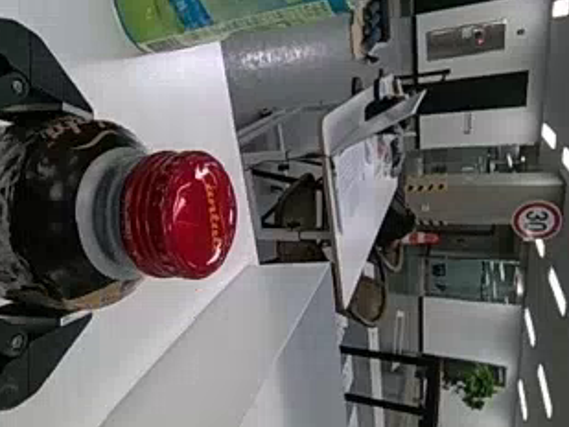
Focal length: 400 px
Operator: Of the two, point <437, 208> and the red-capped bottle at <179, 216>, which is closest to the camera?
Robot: red-capped bottle at <179, 216>
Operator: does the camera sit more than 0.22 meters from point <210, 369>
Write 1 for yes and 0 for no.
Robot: 1
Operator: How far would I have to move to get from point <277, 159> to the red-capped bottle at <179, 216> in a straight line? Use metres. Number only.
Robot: 1.15
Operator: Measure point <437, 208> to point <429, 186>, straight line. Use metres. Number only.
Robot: 0.50
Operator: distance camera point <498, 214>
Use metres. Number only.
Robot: 7.79
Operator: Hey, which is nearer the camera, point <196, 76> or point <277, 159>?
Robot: point <196, 76>
